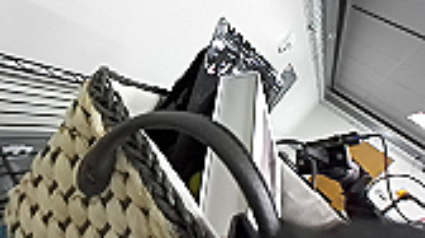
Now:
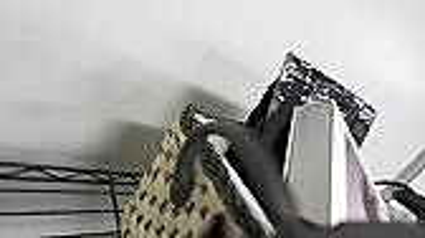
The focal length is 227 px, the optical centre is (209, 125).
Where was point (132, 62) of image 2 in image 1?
out of view
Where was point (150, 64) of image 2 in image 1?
out of view
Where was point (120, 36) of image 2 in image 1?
out of view
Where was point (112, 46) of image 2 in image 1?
out of view
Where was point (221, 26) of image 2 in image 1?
out of view
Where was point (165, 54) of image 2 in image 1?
out of view
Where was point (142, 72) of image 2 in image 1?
out of view
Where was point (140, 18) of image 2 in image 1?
out of view
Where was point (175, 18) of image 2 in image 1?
out of view
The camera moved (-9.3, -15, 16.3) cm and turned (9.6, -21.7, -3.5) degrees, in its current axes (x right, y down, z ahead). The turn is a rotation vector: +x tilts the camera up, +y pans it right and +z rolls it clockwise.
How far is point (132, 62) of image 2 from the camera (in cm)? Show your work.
Same point in image 1: out of view, so can't triangulate
Depth by eye ≈ 31.4 cm
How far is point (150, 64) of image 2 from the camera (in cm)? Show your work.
Same point in image 1: out of view, so can't triangulate
Depth by eye ≈ 32.6 cm
